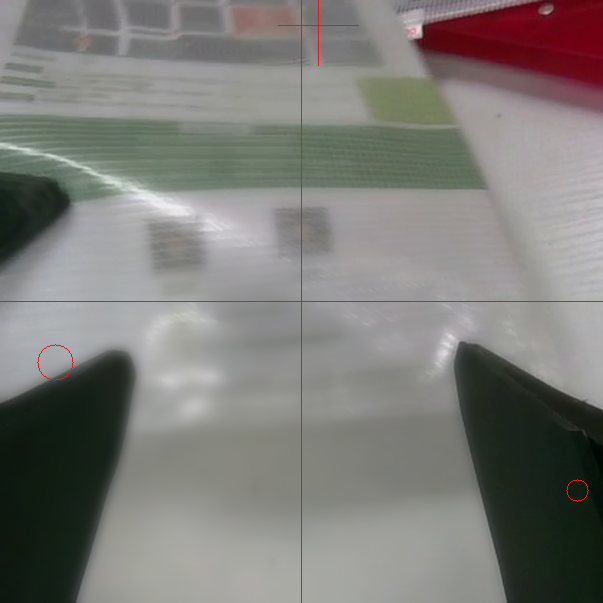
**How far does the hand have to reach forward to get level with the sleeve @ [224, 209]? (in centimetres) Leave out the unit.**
7.6

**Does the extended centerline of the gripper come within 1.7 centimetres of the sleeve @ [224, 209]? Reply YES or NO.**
NO.

